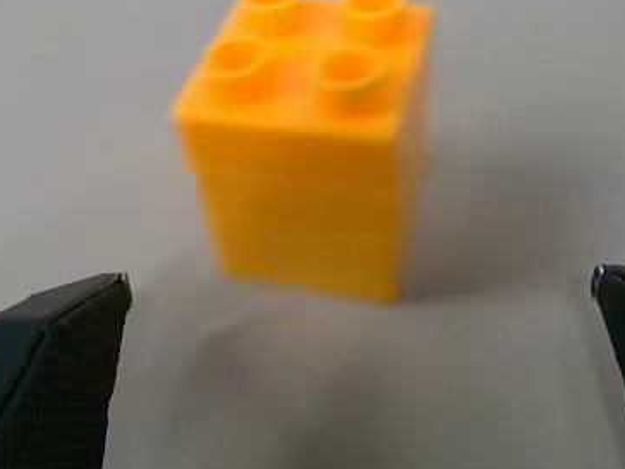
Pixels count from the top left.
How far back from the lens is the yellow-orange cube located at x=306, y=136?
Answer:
around 0.088 m
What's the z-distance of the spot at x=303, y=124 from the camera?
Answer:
around 0.088 m
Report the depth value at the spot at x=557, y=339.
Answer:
around 0.104 m
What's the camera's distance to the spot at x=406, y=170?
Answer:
around 0.097 m
